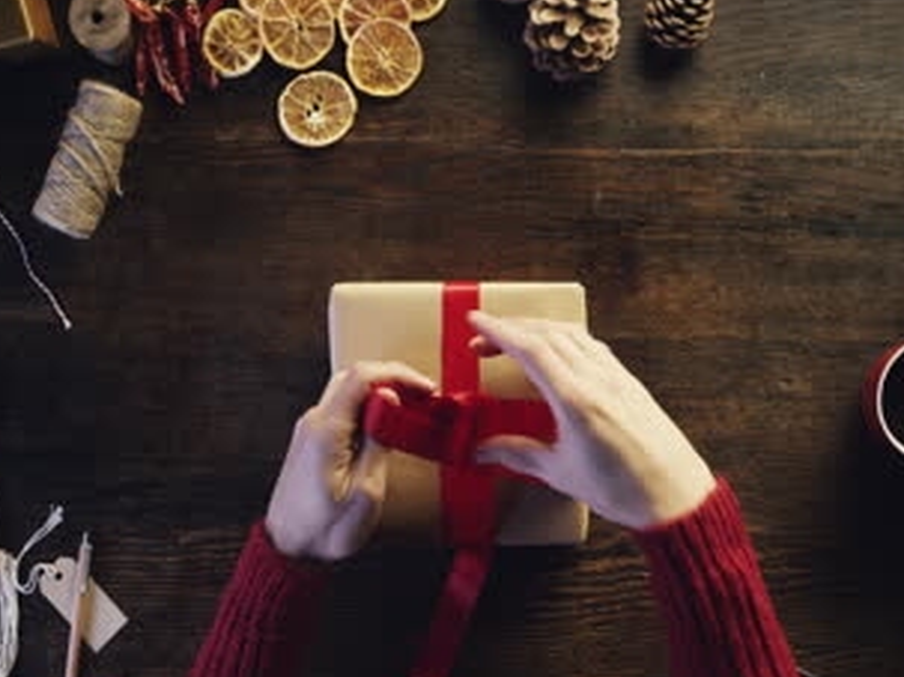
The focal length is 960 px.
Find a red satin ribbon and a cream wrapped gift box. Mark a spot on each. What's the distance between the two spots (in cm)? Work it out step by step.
Red satin ribbon: pixel (457, 472), depth ≈ 58.9 cm
Cream wrapped gift box: pixel (499, 377), depth ≈ 59.3 cm
Difference in the image plane ≈ 6.4 cm
Depth difference = 59.3 − 58.9 = 0.4 cm
Total distance = √(difference in the image plane² + depth difference²) = √(6.4² + 0.4²) = 6.4 cm
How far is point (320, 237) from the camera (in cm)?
68.3
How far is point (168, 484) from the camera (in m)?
0.673
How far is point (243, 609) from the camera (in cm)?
53.4
